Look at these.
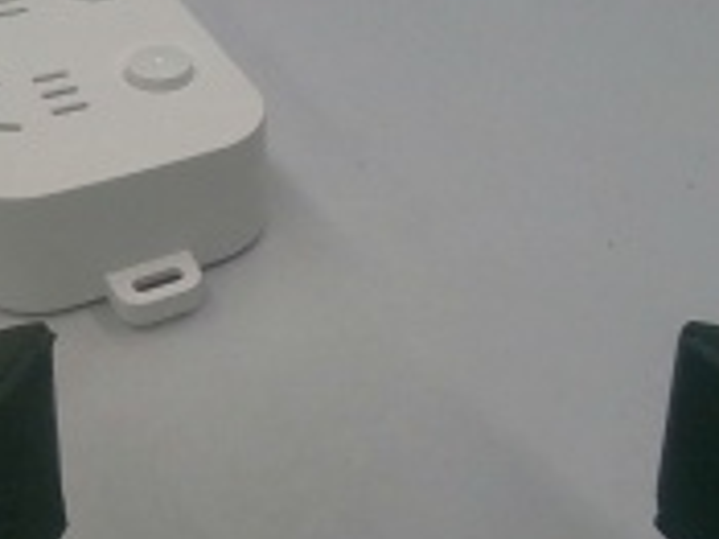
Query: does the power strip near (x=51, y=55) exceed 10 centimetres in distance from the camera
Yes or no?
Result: Yes.
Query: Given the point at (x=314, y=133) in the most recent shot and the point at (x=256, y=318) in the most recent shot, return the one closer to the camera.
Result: The point at (x=256, y=318) in the most recent shot.
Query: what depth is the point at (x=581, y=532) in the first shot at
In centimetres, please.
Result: 16.3 centimetres.
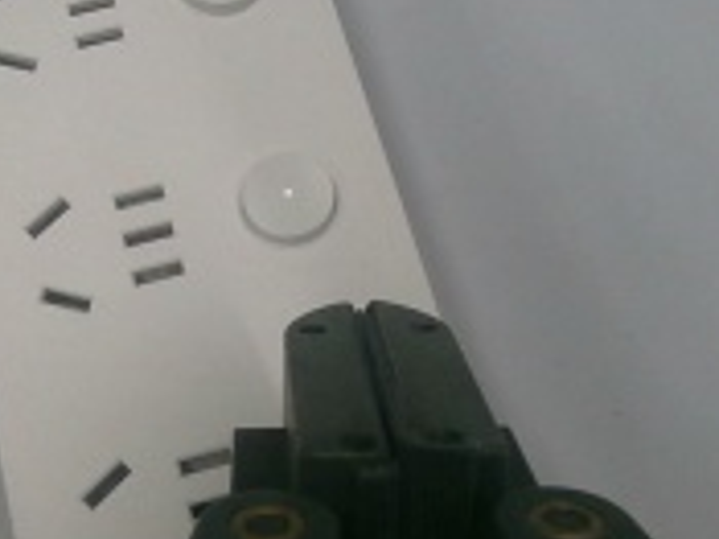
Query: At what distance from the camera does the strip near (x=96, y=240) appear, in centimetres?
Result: 13.4 centimetres.
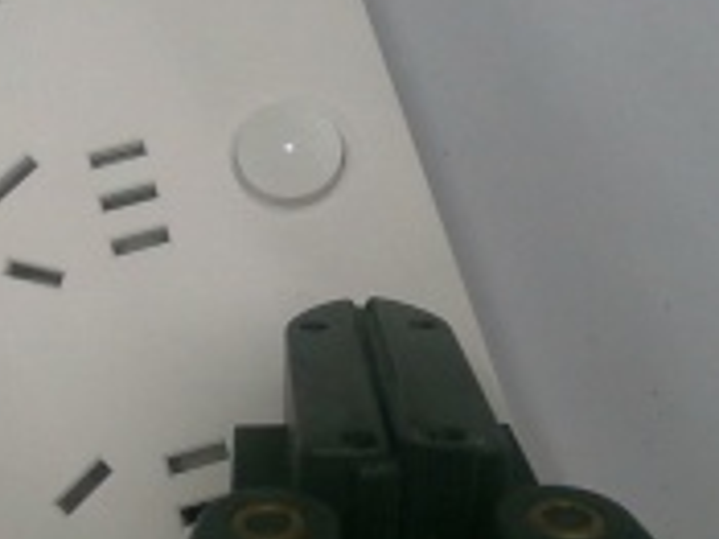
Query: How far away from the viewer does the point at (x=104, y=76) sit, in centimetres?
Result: 12.3 centimetres.
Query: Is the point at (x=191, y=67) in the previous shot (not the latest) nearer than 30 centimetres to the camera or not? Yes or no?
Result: Yes.
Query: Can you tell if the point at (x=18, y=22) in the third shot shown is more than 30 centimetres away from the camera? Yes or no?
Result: No.
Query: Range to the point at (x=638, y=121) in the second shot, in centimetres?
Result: 18.7 centimetres.
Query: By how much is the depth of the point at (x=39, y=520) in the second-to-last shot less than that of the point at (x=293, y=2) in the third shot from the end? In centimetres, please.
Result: 16.7 centimetres.
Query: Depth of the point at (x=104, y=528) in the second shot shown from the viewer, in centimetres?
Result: 12.1 centimetres.
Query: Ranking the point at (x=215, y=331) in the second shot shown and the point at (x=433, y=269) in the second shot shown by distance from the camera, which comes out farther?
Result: The point at (x=433, y=269) in the second shot shown.
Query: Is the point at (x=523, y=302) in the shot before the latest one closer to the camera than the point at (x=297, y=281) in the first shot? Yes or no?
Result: Yes.
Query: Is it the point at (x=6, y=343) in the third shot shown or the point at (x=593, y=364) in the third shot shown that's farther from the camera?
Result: The point at (x=593, y=364) in the third shot shown.
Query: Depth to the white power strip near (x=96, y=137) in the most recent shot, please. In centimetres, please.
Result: 12.0 centimetres.
